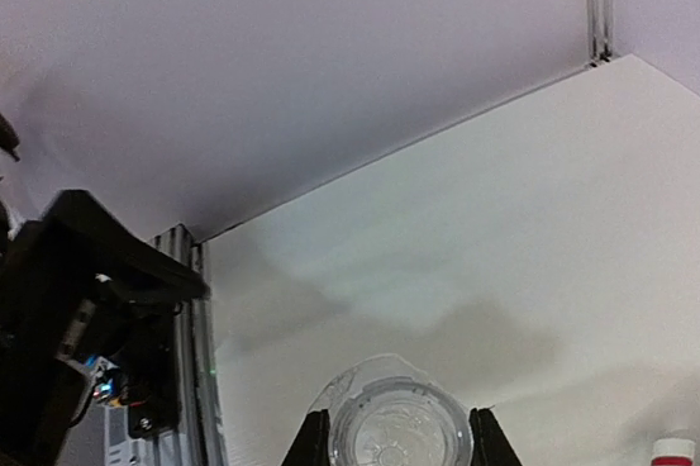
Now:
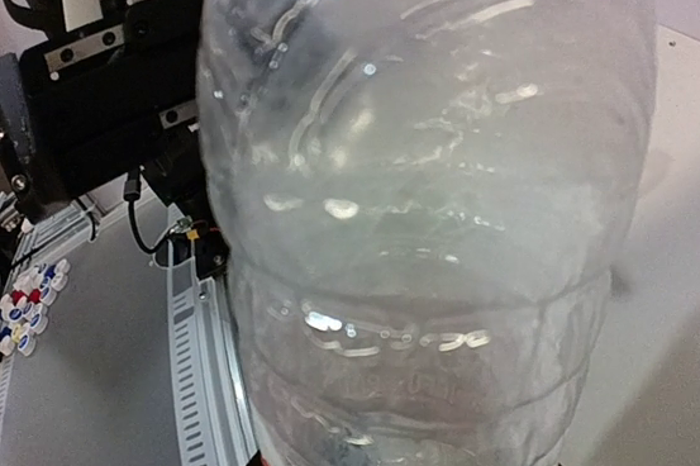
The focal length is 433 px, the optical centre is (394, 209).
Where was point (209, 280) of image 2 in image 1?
[139, 440]
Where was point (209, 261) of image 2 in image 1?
[136, 424]
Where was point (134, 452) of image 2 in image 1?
out of view
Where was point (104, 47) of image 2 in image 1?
moved
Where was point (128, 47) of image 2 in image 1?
moved
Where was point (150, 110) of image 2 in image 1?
moved
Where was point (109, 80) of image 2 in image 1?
moved
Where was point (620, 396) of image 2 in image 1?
out of view
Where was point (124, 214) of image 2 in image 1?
hidden
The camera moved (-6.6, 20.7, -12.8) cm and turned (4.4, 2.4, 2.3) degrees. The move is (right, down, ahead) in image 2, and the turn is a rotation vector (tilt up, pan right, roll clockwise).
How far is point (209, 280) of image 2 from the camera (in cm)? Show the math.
Match in image 1: (139, 440)
Lens distortion: too large to triangulate
Depth ≈ 46.3 cm
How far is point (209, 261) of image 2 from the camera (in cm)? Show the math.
Match in image 1: (136, 424)
Lens distortion: too large to triangulate
Depth ≈ 46.9 cm
